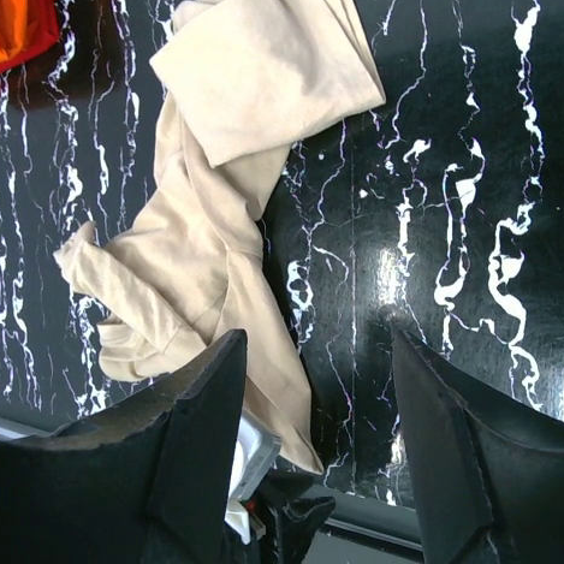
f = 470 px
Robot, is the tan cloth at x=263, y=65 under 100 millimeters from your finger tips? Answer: no
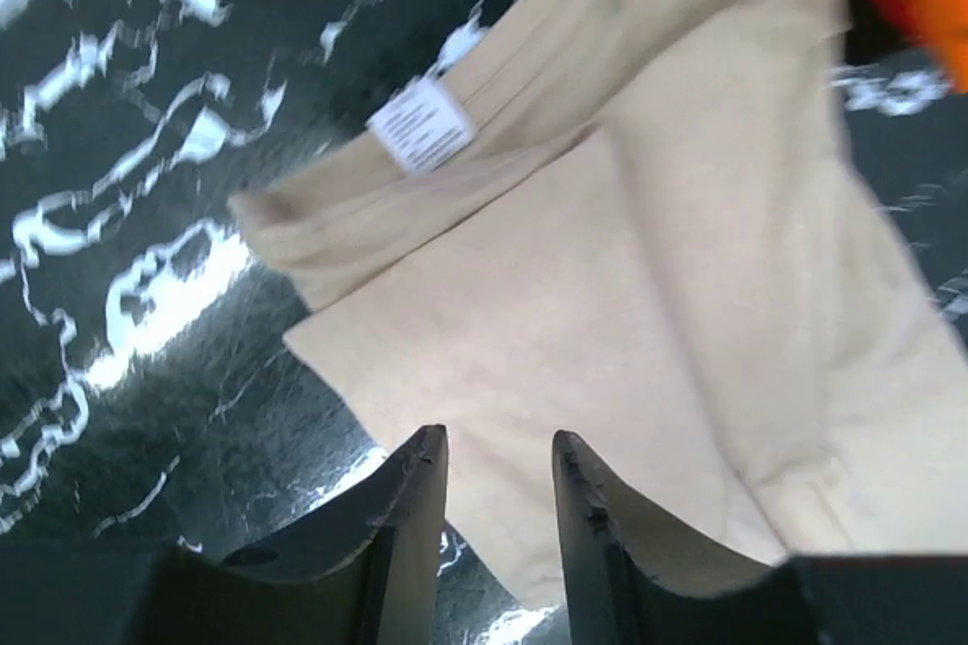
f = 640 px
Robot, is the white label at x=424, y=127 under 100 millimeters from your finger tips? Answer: no
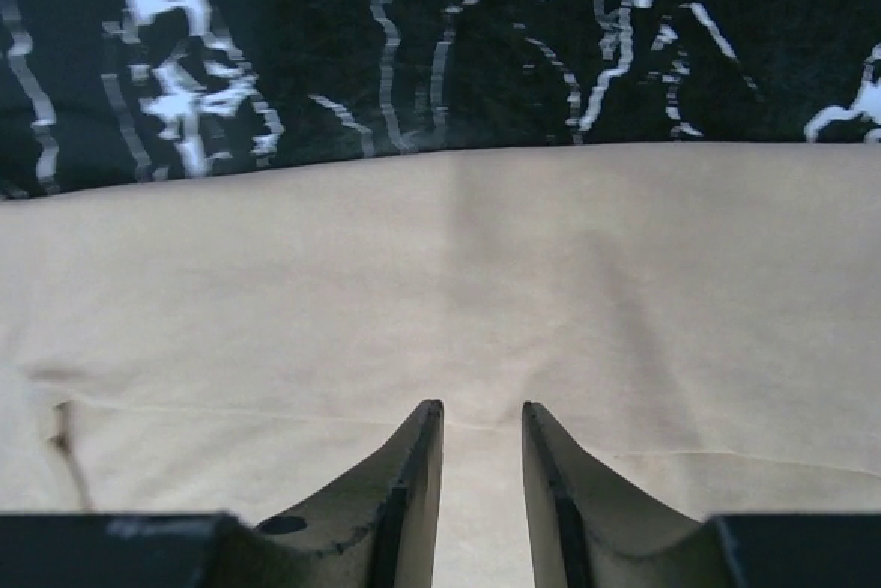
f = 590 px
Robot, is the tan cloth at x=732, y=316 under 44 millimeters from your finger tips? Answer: no
